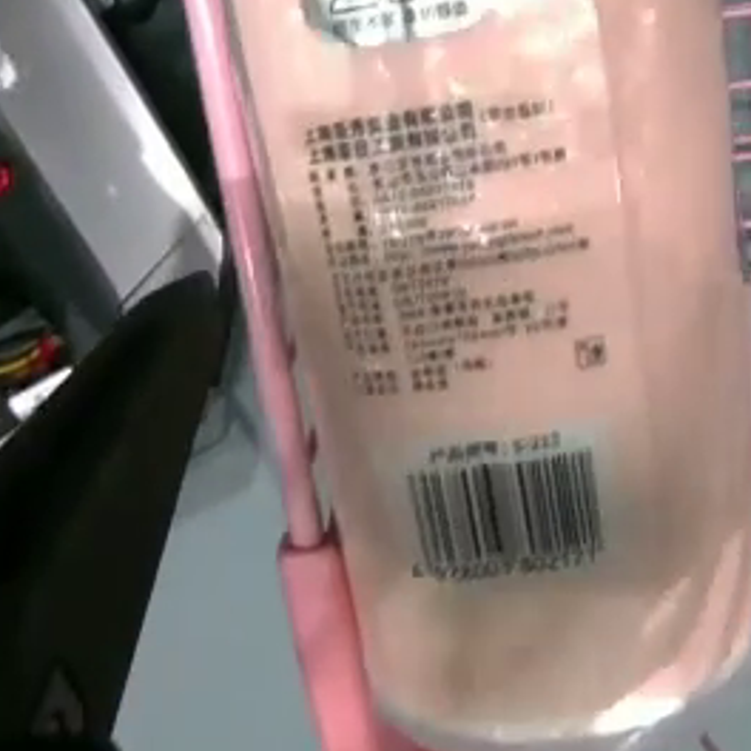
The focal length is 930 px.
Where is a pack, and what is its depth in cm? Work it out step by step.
Location: (476, 396)
Edges: (289, 317), (736, 231)
Size in pixels = sqrt((736 - 289)**2 + (317 - 231)**2) = 455 px
True size ~ 7.6 cm
Depth = focal length * true size / size in pixels = 930 * 7.6 / 455 = 15.5 cm
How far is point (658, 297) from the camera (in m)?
0.147
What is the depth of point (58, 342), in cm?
73.7
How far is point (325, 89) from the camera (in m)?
0.135
